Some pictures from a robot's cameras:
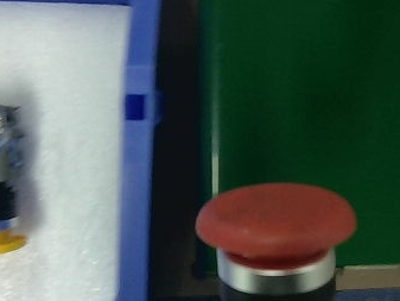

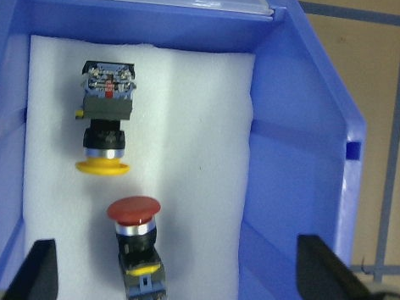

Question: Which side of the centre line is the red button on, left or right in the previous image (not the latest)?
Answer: right

